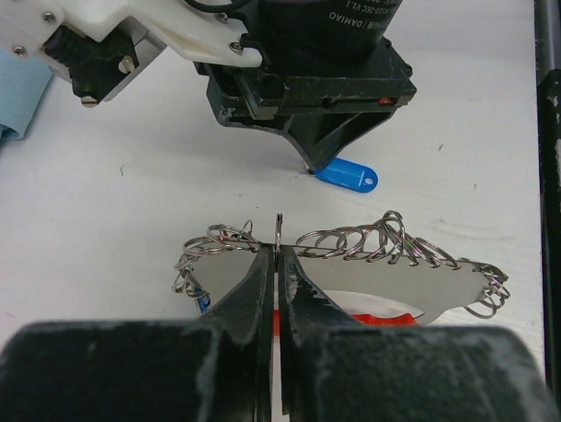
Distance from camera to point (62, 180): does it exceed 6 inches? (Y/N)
Y
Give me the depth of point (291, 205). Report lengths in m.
roughly 0.257 metres
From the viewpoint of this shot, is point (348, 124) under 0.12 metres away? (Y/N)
N
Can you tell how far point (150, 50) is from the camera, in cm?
roughly 12.7 centimetres
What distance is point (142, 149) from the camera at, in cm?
roughly 28.7 centimetres
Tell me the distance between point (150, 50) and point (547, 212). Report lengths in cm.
roughly 26.8 centimetres
